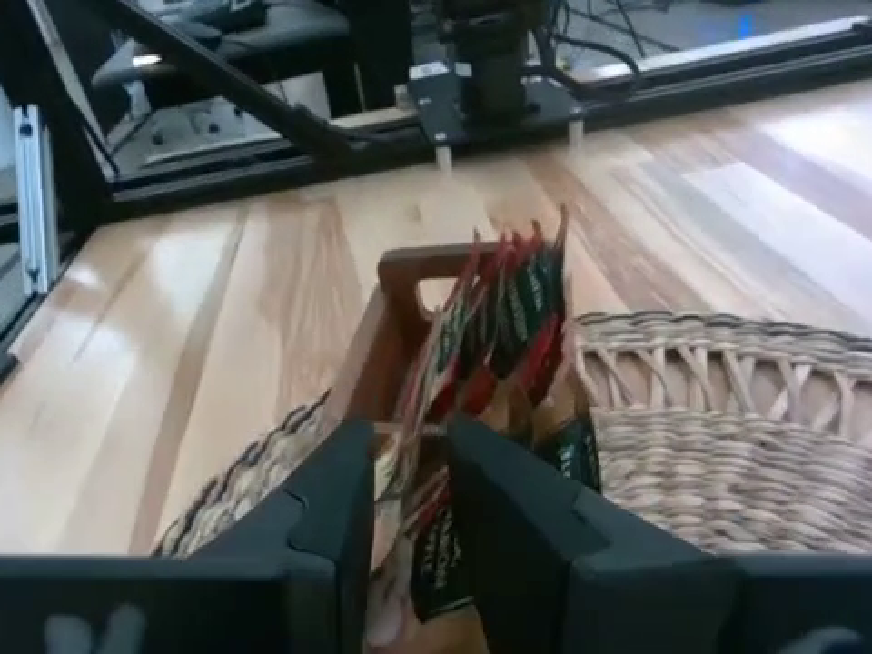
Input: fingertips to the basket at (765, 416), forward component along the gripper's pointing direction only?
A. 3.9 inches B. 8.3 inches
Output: A.
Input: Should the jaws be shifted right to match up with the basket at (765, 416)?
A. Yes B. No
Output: A.
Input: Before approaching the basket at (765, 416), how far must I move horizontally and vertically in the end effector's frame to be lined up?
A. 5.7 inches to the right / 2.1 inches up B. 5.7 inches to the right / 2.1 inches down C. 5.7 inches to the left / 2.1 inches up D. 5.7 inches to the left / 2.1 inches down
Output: B.
